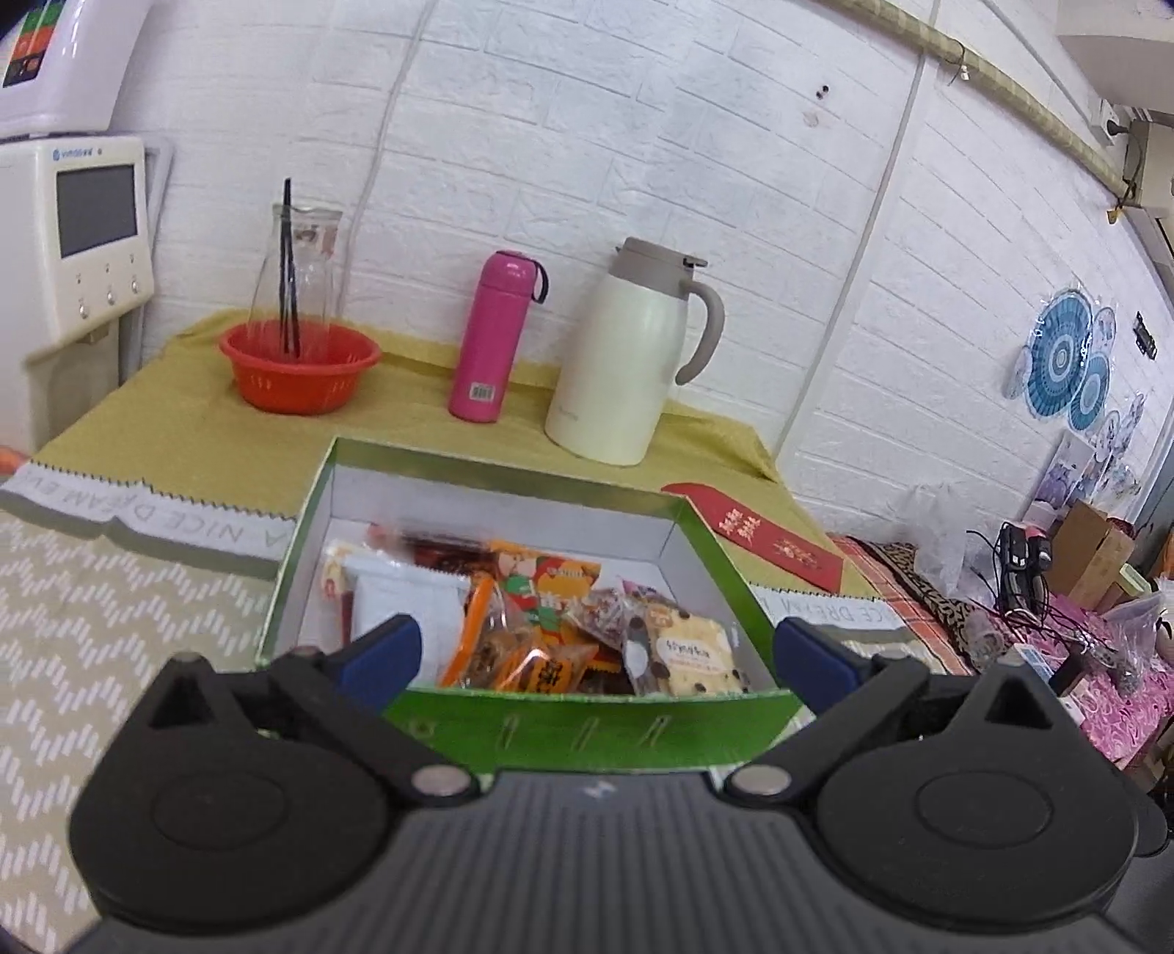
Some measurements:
**First claim: the white packet at pixel (409, 594) is not nearer the camera than the cream thermos jug. Second claim: the cream thermos jug is not nearer the camera than the white packet at pixel (409, 594). Which is mistaken, the first claim or the second claim?**
the first claim

**Scanning the image left to right, which of the cream thermos jug or the white packet at pixel (409, 594) would the arm reach last?**
the cream thermos jug

**From the camera's view, can you rule out the white packet at pixel (409, 594) being to the right of the cream thermos jug?**
yes

**Were the two exactly the same model, which would appear tinier in this gripper's view, the orange packet at pixel (544, 671) or the pink flask?**
the pink flask

**A scanner reads this picture one horizontal line at a time, beginning with the top line. Which of the cream thermos jug or the white packet at pixel (409, 594) does it reach first?**
the cream thermos jug

